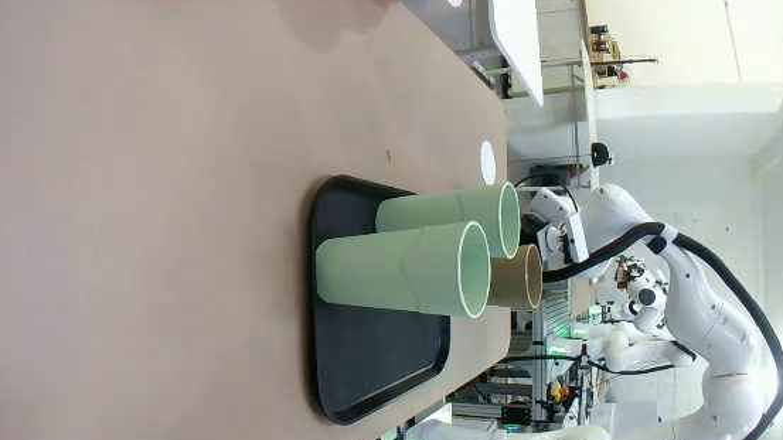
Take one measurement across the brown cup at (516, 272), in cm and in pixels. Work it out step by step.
True size: about 8.3 cm
Edge pixels: (513, 307), (519, 246)
Size in pixels = sqrt((519 - 513)^2 + (307 - 246)^2) = 61 px
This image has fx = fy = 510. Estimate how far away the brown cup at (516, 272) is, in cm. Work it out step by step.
Depth = focal length * true size / size in pixels = 510 * 8.3 / 61 = 69.4 cm
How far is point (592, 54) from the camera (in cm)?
329.9
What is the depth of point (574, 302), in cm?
210.4
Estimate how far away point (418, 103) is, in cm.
71.4
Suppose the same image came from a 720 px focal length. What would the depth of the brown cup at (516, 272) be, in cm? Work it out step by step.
Depth = focal length * true size / size in pixels = 720 * 8.3 / 61 = 98.0 cm
